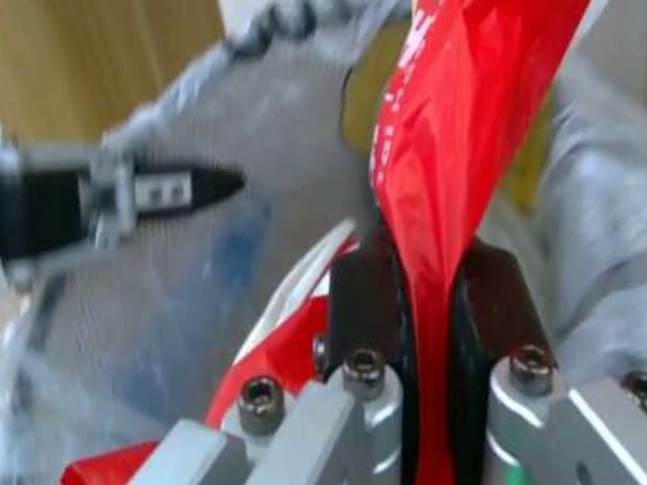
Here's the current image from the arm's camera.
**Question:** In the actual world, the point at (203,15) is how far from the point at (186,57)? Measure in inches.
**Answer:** 2.8 inches

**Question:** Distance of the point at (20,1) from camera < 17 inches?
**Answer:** no

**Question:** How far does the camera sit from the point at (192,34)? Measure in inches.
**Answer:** 34.5 inches

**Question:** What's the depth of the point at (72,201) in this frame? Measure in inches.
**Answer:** 8.5 inches

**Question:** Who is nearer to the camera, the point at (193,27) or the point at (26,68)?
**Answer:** the point at (26,68)

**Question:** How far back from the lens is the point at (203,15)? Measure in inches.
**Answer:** 35.2 inches

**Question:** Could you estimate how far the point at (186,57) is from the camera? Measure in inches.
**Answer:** 34.0 inches

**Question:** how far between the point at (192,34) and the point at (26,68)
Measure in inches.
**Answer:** 11.0 inches

